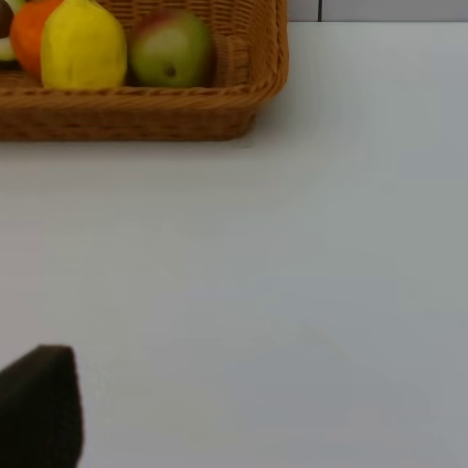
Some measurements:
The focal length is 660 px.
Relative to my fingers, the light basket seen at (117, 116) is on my left.
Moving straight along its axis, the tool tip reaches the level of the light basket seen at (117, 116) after 16.1 inches.
